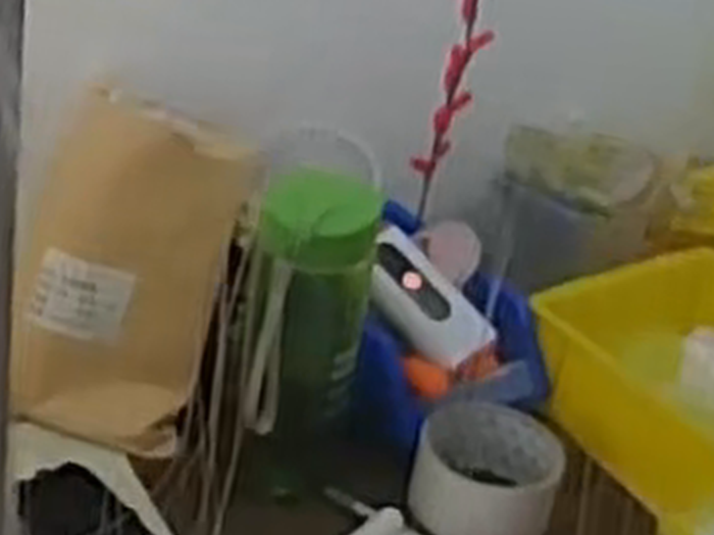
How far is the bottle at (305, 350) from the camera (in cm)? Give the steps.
Edges: (326, 170), (276, 492)
Physical span ≈ 19.1 cm
Span in pixels = √((326 - 276)² + (492 - 170)²) = 326 px
Focal length ≈ 1520 px
Depth = focal length × physical span / span in pixels = 1520 × 19.1 / 326 = 89.1 cm
